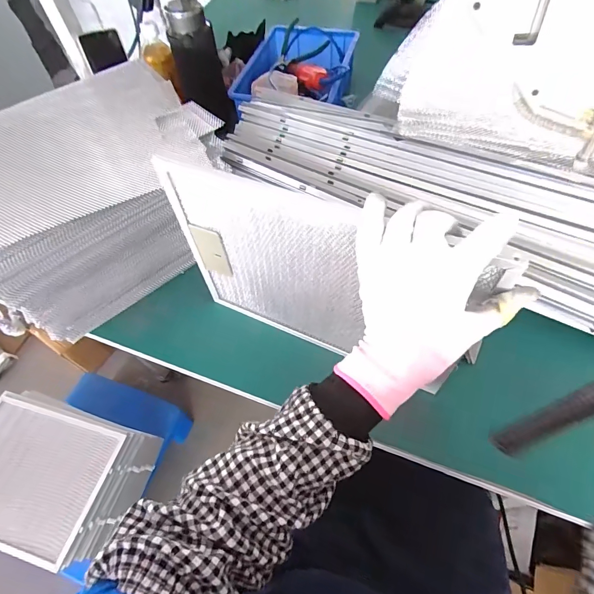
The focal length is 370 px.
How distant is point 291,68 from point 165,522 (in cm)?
85.1

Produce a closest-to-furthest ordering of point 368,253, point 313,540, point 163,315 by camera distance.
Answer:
point 368,253
point 313,540
point 163,315

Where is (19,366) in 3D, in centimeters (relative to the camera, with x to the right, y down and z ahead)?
(-122.6, 30.8, 165.5)

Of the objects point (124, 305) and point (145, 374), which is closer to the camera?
point (124, 305)

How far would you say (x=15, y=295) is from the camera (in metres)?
0.472

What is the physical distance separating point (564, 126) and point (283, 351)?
0.585 m

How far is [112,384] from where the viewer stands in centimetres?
124.8

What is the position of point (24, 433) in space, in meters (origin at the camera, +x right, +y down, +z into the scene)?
(-0.700, 0.349, 0.962)

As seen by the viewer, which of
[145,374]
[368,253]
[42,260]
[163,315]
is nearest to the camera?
[368,253]

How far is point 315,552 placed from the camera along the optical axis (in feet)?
1.811

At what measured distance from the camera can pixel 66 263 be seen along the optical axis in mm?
482

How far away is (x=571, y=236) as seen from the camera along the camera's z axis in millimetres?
509

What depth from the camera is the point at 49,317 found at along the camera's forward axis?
0.519m

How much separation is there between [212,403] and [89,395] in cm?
39.3

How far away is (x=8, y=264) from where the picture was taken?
0.449 meters

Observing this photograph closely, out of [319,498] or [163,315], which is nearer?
[319,498]

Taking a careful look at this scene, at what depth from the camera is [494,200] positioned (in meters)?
0.560

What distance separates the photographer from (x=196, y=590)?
0.265 m

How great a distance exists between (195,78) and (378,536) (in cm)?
81.3

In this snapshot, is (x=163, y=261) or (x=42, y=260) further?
(x=163, y=261)

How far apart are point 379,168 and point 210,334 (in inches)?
16.79

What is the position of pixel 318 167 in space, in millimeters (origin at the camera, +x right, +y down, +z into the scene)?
(34, -201, 580)

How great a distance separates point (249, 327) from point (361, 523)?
0.387 m
